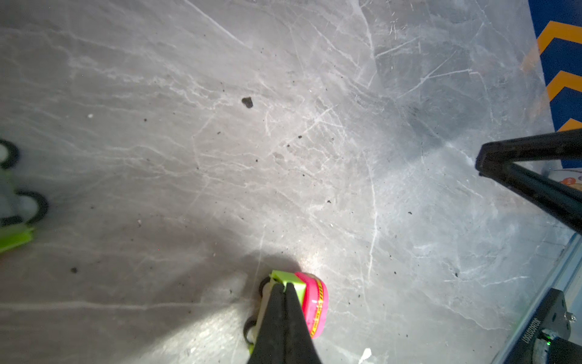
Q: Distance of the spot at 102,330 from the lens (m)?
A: Approx. 0.095 m
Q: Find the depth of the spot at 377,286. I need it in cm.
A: Approx. 16.4 cm
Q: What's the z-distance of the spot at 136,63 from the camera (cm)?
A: Approx. 10.6 cm
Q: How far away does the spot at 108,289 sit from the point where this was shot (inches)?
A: Approx. 3.8 in
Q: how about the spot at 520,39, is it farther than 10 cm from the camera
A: Yes
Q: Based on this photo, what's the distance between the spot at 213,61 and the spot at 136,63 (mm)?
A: Approx. 39 mm
